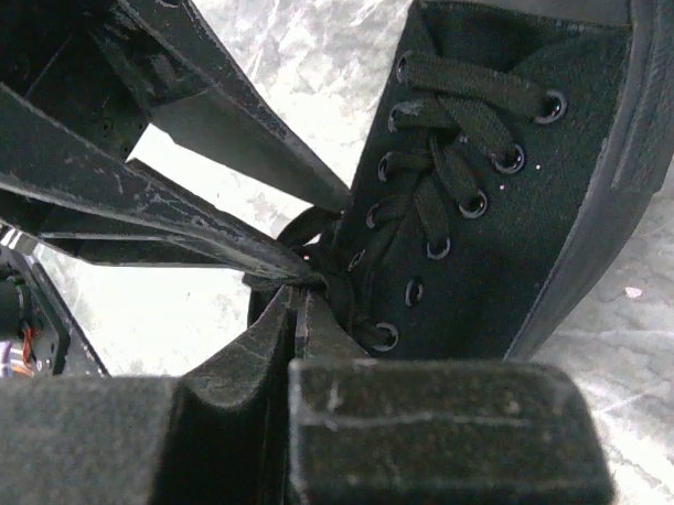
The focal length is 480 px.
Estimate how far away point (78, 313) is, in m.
0.421
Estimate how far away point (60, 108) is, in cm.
13.2
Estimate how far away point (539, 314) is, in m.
0.140
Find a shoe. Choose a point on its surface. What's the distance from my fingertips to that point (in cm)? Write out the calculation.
Where the fingertips would meet: pixel (303, 298), depth ≈ 14.9 cm
Shoe: pixel (528, 118), depth ≈ 13.1 cm
Ahead = object depth - fingertip depth = 13.1 - 14.9 = -1.8 cm
Right of the fingertips ≈ 6.3 cm
Down from the fingertips ≈ -5.2 cm
Distance = sqrt(ahead^2 + right^2 + down^2) = sqrt((-1.8)^2 + 6.3^2 + (-5.2)^2) = 8.4 cm
